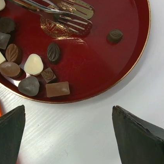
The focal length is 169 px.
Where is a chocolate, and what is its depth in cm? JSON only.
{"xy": [33, 64], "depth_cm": 27.0}
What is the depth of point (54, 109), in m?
0.28
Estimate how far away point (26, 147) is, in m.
0.27
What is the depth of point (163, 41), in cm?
29.5
